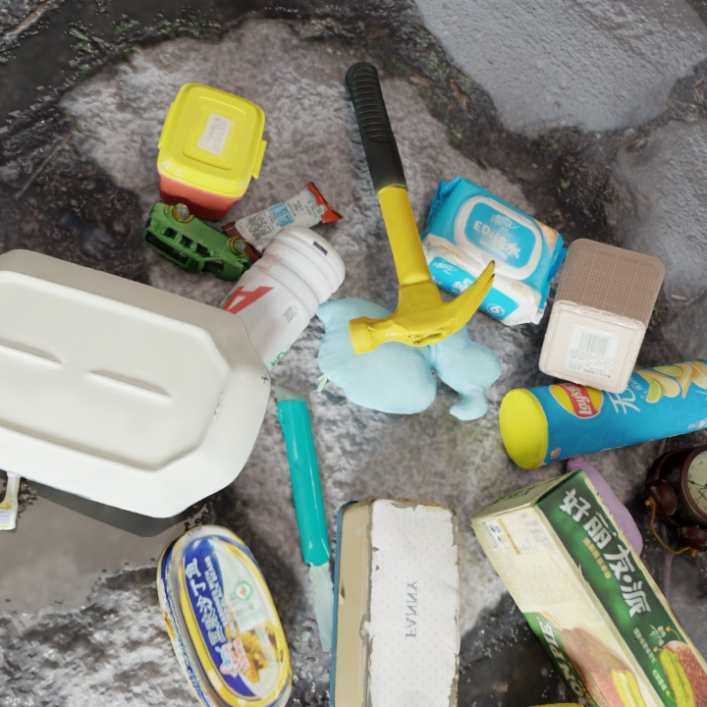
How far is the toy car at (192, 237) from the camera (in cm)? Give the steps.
Edge pixels: (148, 215), (244, 272)
True span ≈ 9.2 cm
Span in the image = √((244 − 148)² + (272 − 215)²) = 112 px
Focal length ≈ 900 px
Depth = focal length × true span / span in the image = 900 × 9.2 / 112 = 73.9 cm
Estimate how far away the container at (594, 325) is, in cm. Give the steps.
Edge pixels: (618, 247), (579, 384)
True span ≈ 12.7 cm
Span in the image = √((618 − 579)² + (384 − 247)²) = 142 px
Depth = focal length × true span / span in the image = 900 × 12.7 / 142 = 80.5 cm
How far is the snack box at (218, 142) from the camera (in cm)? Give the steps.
Edge pixels: (235, 95), (195, 215)
True span ≈ 10.5 cm
Span in the image = √((235 − 195)² + (215 − 95)²) = 126 px
Depth = focal length × true span / span in the image = 900 × 10.5 / 126 = 75.0 cm
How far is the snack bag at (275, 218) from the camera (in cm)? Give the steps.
Edge pixels: (227, 235), (318, 189)
True span ≈ 8.8 cm
Span in the image = √((318 − 227)² + (235 − 189)²) = 102 px
Depth = focal length × true span / span in the image = 900 × 8.8 / 102 = 77.6 cm
